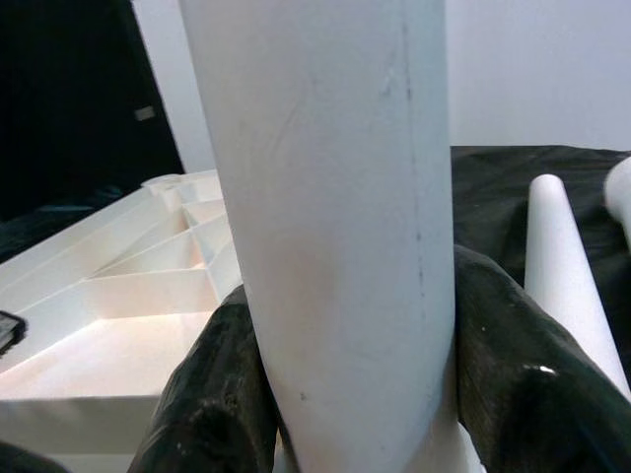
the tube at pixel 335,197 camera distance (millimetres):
54
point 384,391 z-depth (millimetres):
62
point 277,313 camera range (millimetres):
61
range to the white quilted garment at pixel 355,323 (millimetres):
white quilted garment not visible
